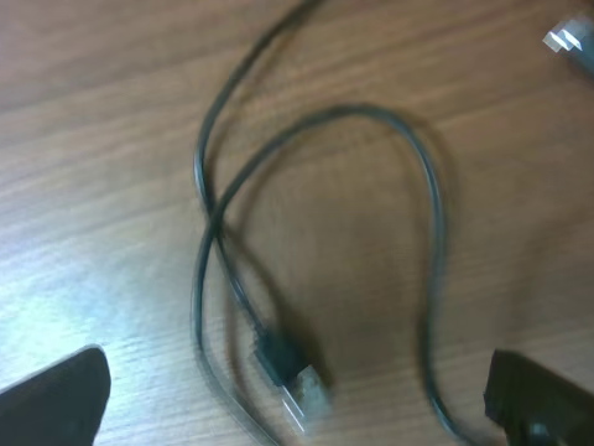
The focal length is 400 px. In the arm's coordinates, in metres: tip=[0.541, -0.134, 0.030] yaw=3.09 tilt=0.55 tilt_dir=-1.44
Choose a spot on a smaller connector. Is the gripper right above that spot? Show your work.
Smaller connector: pixel (290, 371)
Where the gripper would land: (315, 342)
Error right in the image ≈ -0.008 m
Error up in the image ≈ -0.008 m
Image right, in the arm's axes = (cos(yaw), sin(yaw)) = (cos(3.09), sin(3.09)) = (-0.999, 0.052)
Image up, in the arm's axes = (-sin(yaw), cos(yaw)) = (-0.052, -0.999)
Move = error right · image right + error up · image up = -0.008 · (-0.999, 0.052) + (-0.008) · (-0.052, -0.999) = (0.008, 0.008) m
New position = tip + move = (0.541, -0.134) + (0.008, 0.008) = (0.549, -0.126) m
Length of the move = √(0.008² + 0.008²) = 0.011 m
Lined up (within 0.02 m)? 0.011 < 0.02, so yes
